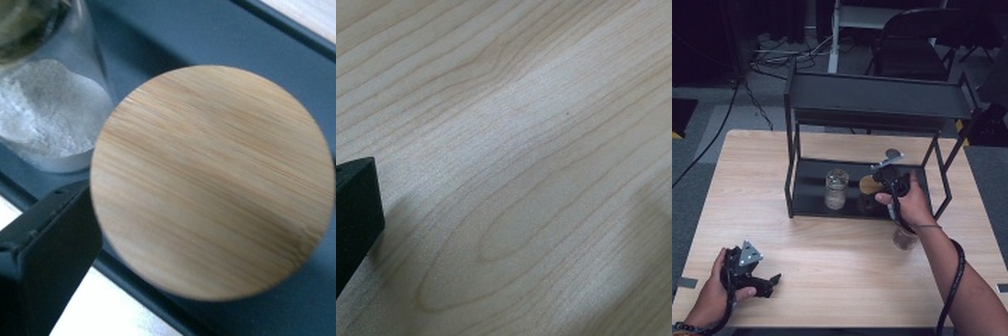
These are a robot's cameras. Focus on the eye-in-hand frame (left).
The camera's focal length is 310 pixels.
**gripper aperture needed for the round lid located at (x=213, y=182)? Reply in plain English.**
Maybe 2.7in.

